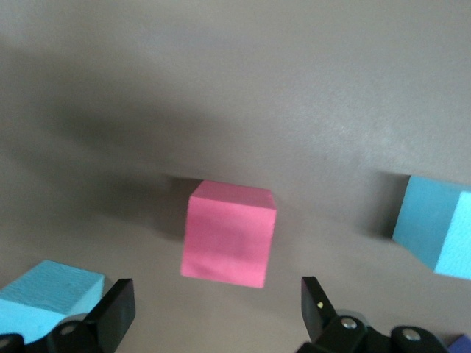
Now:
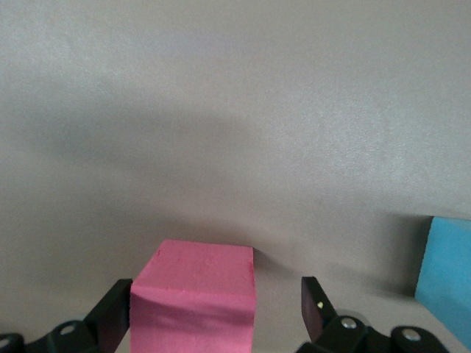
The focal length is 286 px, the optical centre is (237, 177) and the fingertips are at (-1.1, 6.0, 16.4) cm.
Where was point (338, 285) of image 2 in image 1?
[333, 225]
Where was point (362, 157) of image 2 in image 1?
[359, 125]
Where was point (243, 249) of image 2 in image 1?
[264, 190]
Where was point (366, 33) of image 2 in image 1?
[369, 30]
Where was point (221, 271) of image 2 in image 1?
[249, 198]
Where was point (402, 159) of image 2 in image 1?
[389, 129]
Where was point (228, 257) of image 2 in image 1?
[252, 192]
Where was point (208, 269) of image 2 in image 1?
[242, 197]
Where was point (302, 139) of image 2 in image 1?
[313, 109]
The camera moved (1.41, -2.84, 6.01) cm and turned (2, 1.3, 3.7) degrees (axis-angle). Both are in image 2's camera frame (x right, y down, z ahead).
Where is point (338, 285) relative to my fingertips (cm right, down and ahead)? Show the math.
Same point in image 1: (333, 225)
Lens distortion: small
Corrected for the turn = (333, 225) rotated by (-2, -1.3, -3.7) degrees = (330, 229)
Shift in y = 229 - 285 = -56 px
Pixels from centre = 229 - 177 = 52 px
Depth = (focal length * move down - pixels from centre * move ahead) / shift = (286 * (-2.84) - 52 * 6.01) / (-56) = (-812.24 - 312.52) / (-56) = -1124.76 / (-56) = 20.1 cm
Right of the camera = (x - centre x) * depth / focal length = (338 - 237) * 20.1 / 286 = 7.1 cm
Down from the camera = (y - centre y) * depth / focal length = (285 - 177) * 20.1 / 286 = 7.6 cm
Offset = (right, down, depth) - fingertips = (7.1, 7.6, 20.1) - (-1.1, 6.0, 16.4) = (8.2, 1.6, 3.7) cm
Between the fingers? no
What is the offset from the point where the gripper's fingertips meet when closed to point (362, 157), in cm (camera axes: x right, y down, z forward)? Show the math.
Same point in image 1: (359, 125)
Lens distortion: small
Corrected for the turn = (359, 125) rotated by (-2, -1.3, -3.7) degrees = (347, 128)
Shift in y = 128 - 157 = -29 px
Pixels from centre = 128 - 177 = -49 px
Depth = (focal length * move down - pixels from centre * move ahead) / shift = (286 * (-2.84) - (-49) * 6.01) / (-29) = (-812.24 - (-294.49)) / (-29) = -517.75 / (-29) = 17.9 cm
Right of the camera = (x - centre x) * depth / focal length = (362 - 237) * 17.9 / 286 = 7.8 cm
Down from the camera = (y - centre y) * depth / focal length = (157 - 177) * 17.9 / 286 = -1.3 cm
Offset = (right, down, depth) - fingertips = (7.8, -1.3, 17.9) - (-1.1, 6.0, 16.4) = (8.9, -7.3, 1.5) cm
Between the fingers? no
